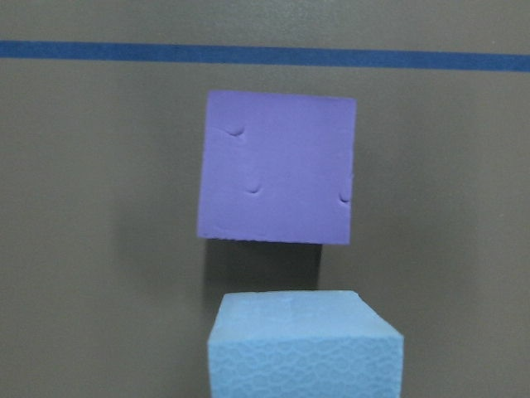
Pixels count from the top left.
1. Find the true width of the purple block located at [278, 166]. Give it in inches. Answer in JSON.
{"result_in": 2.4}
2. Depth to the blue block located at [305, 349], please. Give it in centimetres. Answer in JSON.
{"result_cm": 11.2}
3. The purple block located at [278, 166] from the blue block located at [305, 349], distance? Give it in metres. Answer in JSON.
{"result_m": 0.070}
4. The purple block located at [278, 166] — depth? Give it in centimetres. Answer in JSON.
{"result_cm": 15.2}
